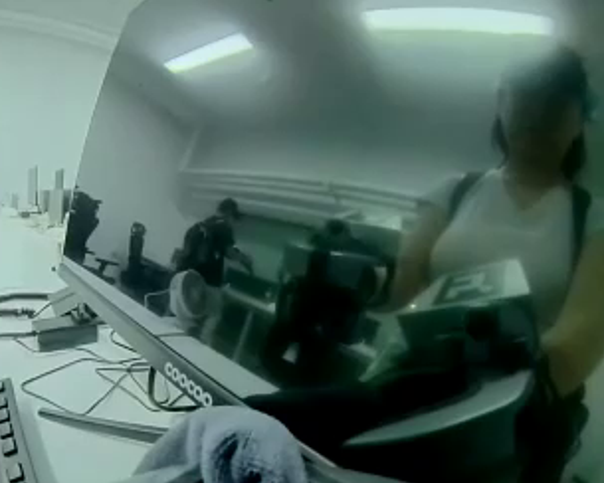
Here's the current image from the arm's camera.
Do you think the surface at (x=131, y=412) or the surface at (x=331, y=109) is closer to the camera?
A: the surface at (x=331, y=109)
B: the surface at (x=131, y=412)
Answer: A
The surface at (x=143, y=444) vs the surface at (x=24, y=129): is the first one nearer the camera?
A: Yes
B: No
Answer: A
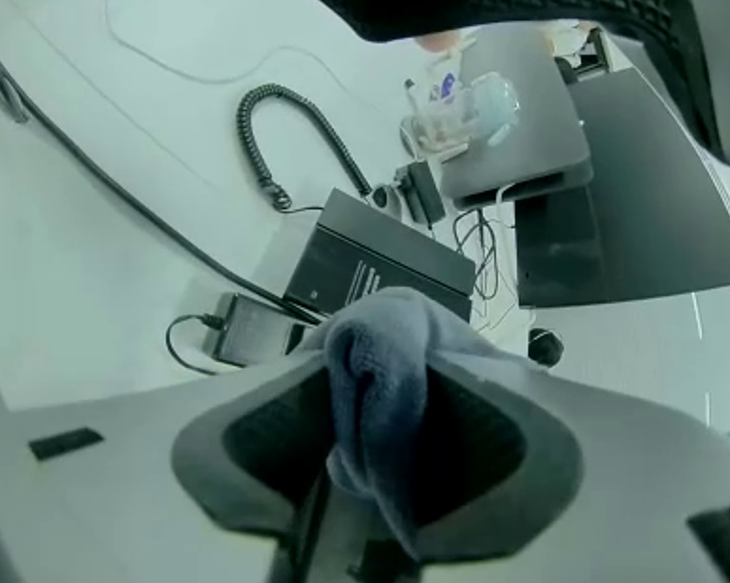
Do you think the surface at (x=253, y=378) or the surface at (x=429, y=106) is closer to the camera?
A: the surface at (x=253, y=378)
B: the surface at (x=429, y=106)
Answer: A
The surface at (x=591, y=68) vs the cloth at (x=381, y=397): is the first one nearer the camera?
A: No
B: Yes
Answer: A
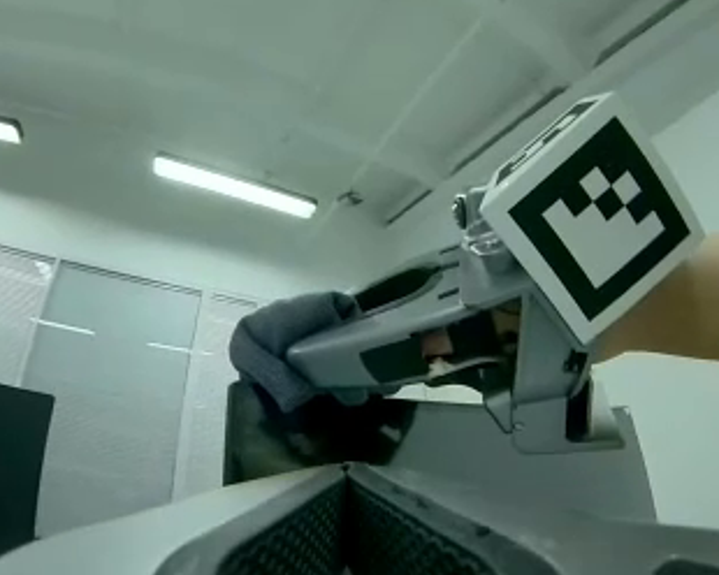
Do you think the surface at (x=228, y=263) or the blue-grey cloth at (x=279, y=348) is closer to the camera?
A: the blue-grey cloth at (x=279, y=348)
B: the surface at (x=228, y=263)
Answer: A
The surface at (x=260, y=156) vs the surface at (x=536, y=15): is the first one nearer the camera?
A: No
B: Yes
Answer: A
